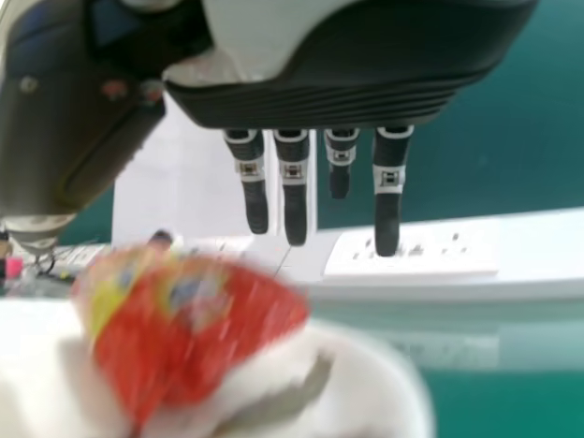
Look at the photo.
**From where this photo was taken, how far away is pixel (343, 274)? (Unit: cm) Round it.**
42 cm

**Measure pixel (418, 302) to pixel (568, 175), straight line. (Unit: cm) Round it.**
25 cm

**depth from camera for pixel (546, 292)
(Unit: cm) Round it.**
29 cm

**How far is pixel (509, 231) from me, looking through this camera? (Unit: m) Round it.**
0.36 m

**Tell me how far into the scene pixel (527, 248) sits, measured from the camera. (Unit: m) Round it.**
0.34 m

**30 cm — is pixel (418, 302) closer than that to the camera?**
no

